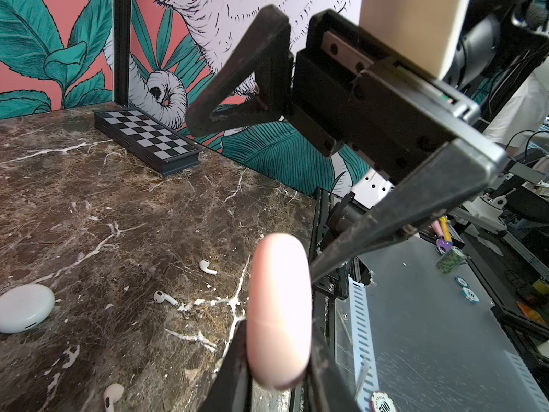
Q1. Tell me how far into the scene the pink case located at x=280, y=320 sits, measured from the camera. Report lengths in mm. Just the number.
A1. 68

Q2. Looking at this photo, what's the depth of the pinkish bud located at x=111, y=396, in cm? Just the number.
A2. 23.9

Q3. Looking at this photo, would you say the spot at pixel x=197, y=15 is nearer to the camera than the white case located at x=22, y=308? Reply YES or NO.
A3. NO

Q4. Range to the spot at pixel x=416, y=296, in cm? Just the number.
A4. 54.0

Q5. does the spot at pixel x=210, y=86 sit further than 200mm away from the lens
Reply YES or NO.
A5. NO

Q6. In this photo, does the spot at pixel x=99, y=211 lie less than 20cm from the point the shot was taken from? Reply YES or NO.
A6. NO

